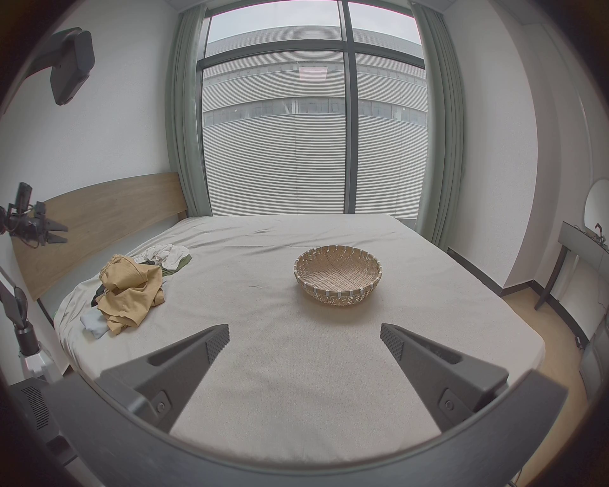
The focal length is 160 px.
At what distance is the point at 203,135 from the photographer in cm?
126.1

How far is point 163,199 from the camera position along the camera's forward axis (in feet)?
3.649

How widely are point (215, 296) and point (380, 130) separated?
161.3 centimetres

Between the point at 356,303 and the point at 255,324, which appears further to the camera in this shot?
the point at 356,303

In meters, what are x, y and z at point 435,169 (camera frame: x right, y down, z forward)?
(1.144, -0.648, 1.121)

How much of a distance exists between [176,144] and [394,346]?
1.898 m

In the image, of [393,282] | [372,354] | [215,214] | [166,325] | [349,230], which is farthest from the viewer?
[215,214]

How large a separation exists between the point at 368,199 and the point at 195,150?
5.343ft

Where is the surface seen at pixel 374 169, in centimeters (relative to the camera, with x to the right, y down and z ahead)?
(60.9, -64.8, 128.5)

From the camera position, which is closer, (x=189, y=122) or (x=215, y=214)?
(x=189, y=122)

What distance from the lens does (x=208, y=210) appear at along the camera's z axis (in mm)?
1457

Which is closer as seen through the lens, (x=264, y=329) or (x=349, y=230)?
(x=264, y=329)

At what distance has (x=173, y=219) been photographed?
131.3cm

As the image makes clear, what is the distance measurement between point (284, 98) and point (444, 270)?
5.543ft

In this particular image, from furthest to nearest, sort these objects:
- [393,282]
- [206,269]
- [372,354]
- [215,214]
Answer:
[215,214] → [206,269] → [393,282] → [372,354]

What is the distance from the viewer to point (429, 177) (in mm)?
1168

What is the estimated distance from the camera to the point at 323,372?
10.63 inches

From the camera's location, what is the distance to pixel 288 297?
0.478 meters

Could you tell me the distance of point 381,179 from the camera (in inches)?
51.80

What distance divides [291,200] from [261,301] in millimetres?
1181

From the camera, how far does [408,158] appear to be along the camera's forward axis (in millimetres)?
1216

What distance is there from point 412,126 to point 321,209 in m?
1.153

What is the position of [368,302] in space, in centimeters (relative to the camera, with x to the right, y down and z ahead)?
(18.4, 16.8, 43.8)
